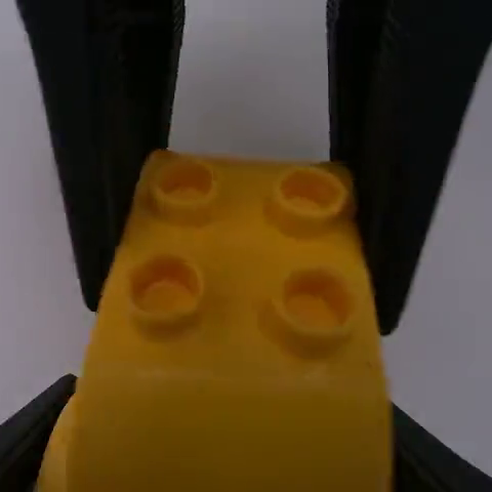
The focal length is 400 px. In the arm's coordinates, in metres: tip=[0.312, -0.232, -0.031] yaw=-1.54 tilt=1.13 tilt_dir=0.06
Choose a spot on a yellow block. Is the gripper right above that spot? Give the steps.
Yellow block: at (234, 371)
Where the gripper would land: (207, 395)
Gap right in the image ≈ 0.007 m
Gap up in the image ≈ -0.015 m, ignoring height (the point only appears above the landing spot because of the viewpoint)
Image right, in the arm's axes = (cos(yaw), sin(yaw)) = (cos(-1.54), sin(-1.54)) = (0.031, -1.000)
Image up, in the arm's axes = (-sin(yaw), cos(yaw)) = (1.000, 0.031)
Move = gap right × image right + gap up × image up = 0.007 × (0.031, -1.000) + (-0.015) × (1.000, 0.031) = (-0.015, -0.007) m
New position = tip + move = (0.312, -0.232) + (-0.015, -0.007) = (0.297, -0.239) m
Distance to move = √((-0.015)² + (-0.007)²) = 0.017 m
Lined up (within 0.02 m)? 0.017 < 0.02, so yes
